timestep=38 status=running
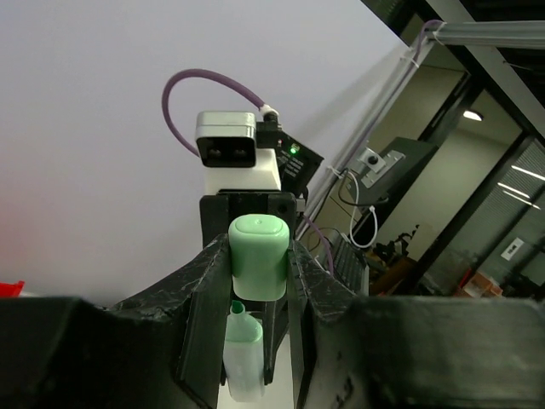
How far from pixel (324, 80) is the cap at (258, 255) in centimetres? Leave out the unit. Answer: 68.5
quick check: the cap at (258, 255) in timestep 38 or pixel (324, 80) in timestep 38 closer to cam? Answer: cap at (258, 255) in timestep 38
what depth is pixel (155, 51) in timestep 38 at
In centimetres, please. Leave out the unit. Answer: 60.7
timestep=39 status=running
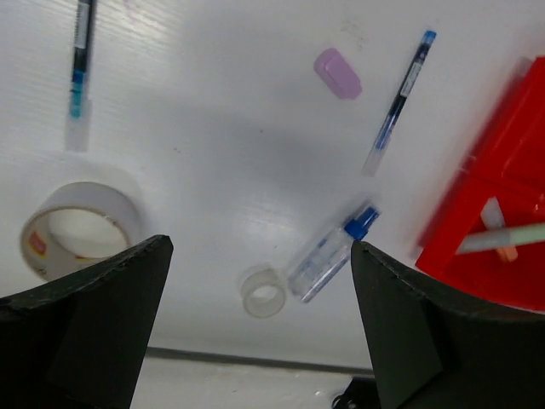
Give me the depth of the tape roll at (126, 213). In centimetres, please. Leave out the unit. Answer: 29.0
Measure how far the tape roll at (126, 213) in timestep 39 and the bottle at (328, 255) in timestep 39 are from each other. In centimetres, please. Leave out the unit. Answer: 20.7
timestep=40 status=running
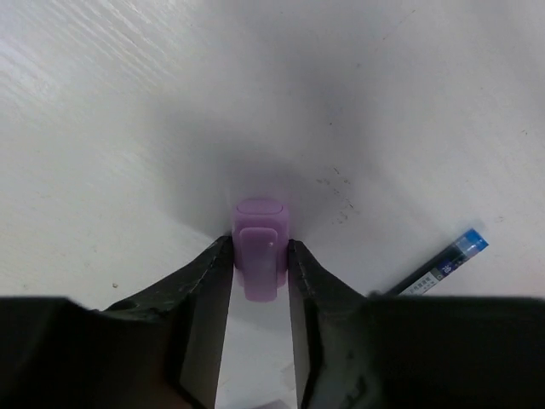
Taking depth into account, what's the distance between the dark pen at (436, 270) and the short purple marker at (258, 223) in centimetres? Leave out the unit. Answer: 9.4
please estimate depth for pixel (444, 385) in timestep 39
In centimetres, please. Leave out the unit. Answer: 7.0
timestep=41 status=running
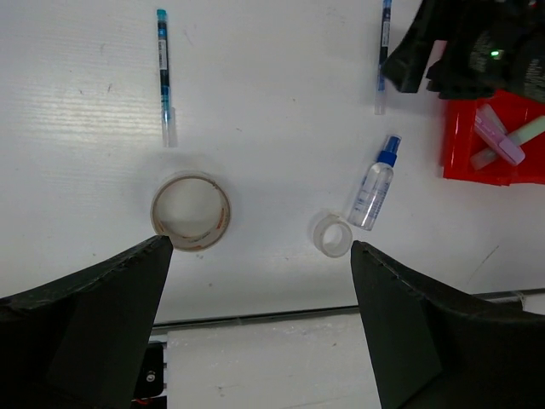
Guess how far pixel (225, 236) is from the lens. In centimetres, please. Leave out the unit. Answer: 41.6
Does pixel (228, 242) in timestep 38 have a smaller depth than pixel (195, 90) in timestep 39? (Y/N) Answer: Y
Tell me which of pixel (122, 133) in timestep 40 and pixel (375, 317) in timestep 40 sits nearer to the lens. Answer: pixel (375, 317) in timestep 40
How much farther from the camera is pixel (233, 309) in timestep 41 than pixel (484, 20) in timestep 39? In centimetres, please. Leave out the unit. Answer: 13.4
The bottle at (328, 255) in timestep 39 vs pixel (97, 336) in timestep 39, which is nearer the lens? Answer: pixel (97, 336) in timestep 39
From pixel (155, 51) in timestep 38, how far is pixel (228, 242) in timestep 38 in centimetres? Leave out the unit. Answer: 59.3
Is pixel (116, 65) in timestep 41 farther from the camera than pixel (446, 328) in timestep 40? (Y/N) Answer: Y
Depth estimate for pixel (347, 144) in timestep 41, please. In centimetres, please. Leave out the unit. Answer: 44.1
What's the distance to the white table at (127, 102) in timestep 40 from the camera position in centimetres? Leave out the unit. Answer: 11.5
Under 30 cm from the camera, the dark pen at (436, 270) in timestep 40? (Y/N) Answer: Y
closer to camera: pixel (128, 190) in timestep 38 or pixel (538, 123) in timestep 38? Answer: pixel (128, 190) in timestep 38
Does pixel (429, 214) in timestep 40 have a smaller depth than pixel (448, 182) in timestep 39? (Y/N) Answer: Y
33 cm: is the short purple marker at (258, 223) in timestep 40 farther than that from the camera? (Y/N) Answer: N
